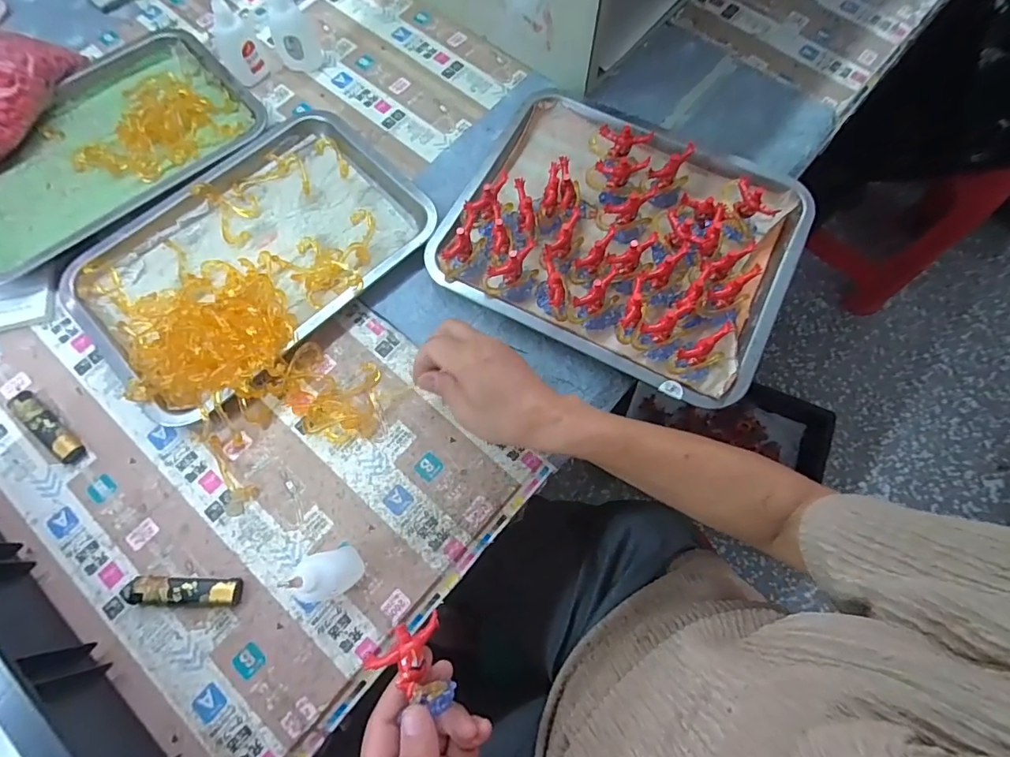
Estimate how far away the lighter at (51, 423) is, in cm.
40.8
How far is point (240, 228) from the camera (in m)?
0.424
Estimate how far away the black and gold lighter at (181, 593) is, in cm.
36.8
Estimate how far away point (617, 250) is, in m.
0.430
